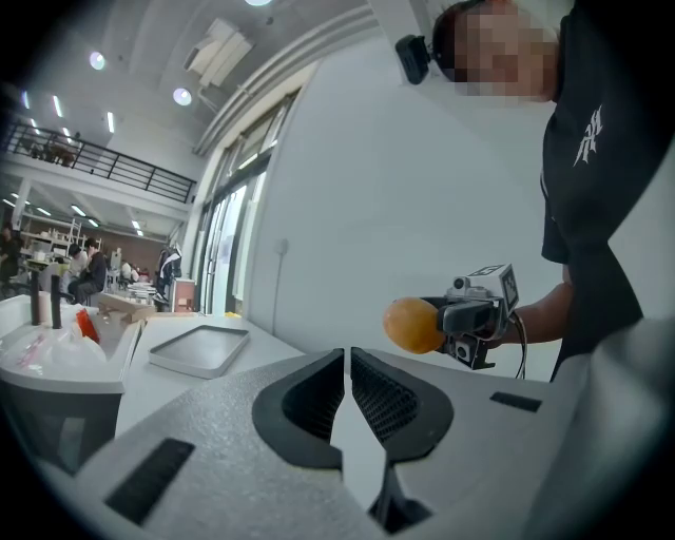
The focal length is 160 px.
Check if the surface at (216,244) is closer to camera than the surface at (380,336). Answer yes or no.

no

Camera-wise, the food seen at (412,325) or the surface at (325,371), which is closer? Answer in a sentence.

Of the food seen at (412,325) and the surface at (325,371), the shallower in depth is the surface at (325,371).

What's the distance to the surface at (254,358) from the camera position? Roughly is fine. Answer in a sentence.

The surface at (254,358) has a depth from the camera of 50 cm.

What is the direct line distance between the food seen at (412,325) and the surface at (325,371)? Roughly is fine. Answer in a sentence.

A string stretched from the food seen at (412,325) to the surface at (325,371) would measure 11 cm.

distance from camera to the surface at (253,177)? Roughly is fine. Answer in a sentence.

The distance from the camera to the surface at (253,177) is 199 cm.

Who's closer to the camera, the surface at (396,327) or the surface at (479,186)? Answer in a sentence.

For the surface at (396,327) versus the surface at (479,186), closer to the camera is the surface at (396,327).

